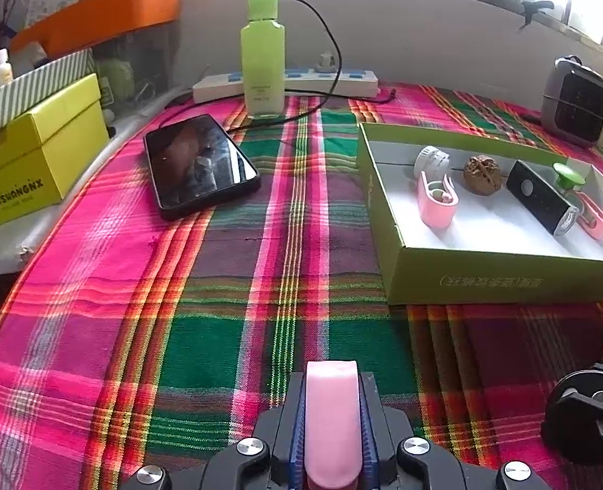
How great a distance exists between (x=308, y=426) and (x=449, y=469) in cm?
4.7

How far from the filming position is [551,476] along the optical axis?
80mm

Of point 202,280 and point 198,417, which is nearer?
point 198,417

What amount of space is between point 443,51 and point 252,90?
1.421 ft

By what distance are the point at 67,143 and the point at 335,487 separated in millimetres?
360

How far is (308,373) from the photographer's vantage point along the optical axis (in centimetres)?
10.5

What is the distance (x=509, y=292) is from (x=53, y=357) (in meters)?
0.241

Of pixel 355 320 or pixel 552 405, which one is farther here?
pixel 355 320

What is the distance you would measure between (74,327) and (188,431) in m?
0.095

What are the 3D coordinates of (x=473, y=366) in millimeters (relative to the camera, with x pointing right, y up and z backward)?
(76, -52, -124)

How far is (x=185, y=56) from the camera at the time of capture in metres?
0.546

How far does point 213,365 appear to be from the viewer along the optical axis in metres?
0.132

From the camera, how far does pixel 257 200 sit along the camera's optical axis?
0.224m

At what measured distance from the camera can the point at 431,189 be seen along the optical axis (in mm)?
208

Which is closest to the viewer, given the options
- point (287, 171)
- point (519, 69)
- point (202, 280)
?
point (202, 280)

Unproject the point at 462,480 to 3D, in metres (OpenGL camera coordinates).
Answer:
(0.036, -0.052, -0.053)

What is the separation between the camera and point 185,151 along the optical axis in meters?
0.266

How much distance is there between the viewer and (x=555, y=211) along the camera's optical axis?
0.186 meters

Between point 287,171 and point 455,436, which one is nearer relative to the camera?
point 455,436

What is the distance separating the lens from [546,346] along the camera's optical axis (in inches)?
5.02

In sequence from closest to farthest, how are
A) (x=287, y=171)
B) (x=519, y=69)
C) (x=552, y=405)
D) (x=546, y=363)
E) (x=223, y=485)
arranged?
(x=223, y=485) → (x=552, y=405) → (x=546, y=363) → (x=287, y=171) → (x=519, y=69)

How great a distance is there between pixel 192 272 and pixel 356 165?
0.149m

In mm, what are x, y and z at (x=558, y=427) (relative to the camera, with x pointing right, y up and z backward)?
(104, -70, -88)
